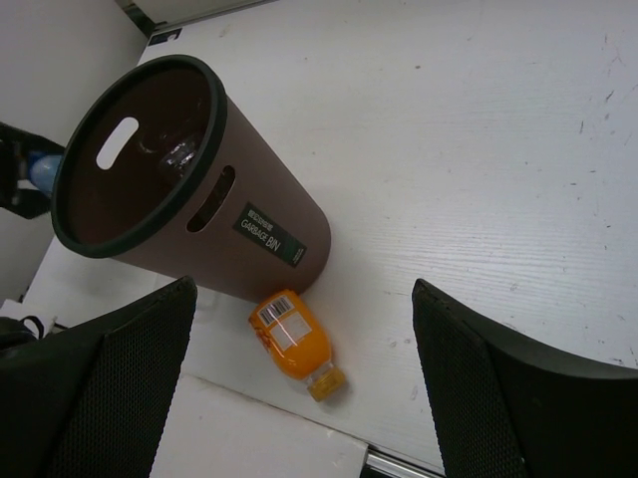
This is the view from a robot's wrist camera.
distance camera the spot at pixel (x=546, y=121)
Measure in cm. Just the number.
43.2
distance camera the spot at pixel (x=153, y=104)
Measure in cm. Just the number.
39.2
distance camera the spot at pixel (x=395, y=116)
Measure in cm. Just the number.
52.9
